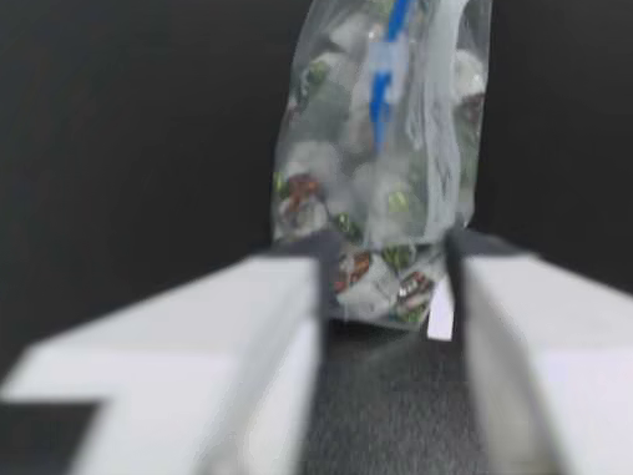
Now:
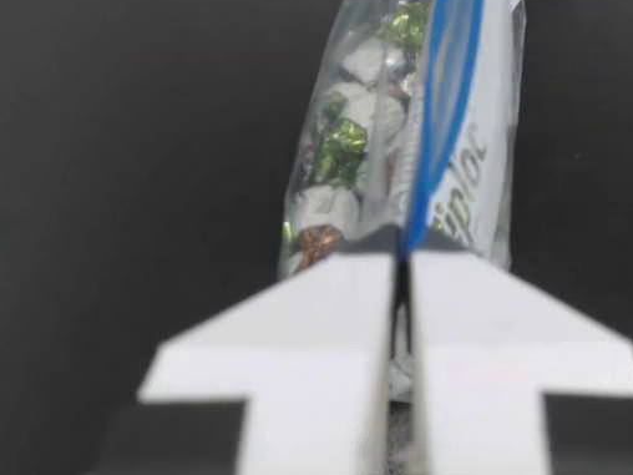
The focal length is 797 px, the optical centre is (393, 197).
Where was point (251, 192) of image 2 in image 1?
[247, 139]
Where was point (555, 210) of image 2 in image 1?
[514, 160]
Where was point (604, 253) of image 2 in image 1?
[556, 198]
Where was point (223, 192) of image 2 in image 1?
[222, 139]
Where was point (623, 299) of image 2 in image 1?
[571, 237]
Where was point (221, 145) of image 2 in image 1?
[220, 98]
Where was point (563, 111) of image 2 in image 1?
[525, 76]
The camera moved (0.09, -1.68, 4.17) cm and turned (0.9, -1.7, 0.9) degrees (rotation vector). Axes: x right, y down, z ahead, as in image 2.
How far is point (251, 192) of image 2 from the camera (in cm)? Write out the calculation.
In image 1: (247, 139)
Lens distortion: small
Without the rotation = (247, 139) rotated by (-0.9, 1.7, -0.9) degrees = (271, 154)
Shift in y = 154 − 192 = -38 px
Pixels from centre = 154 − 197 = -43 px
Depth = (focal length × move down − pixels from centre × move ahead) ÷ shift = (797 × (-1.68) − (-43) × 4.17) ÷ (-38) = (-1338.96 − (-179.31)) ÷ (-38) = -1159.65 ÷ (-38) = 30.5 cm
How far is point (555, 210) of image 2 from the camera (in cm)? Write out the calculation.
In image 1: (514, 160)
Lens distortion: small
Without the rotation = (514, 160) rotated by (-0.9, 1.7, -0.9) degrees = (538, 170)
Shift in y = 170 − 210 = -40 px
Pixels from centre = 170 − 197 = -27 px
Depth = (focal length × move down − pixels from centre × move ahead) ÷ shift = (797 × (-1.68) − (-27) × 4.17) ÷ (-40) = (-1338.96 − (-112.59)) ÷ (-40) = -1226.37 ÷ (-40) = 30.7 cm
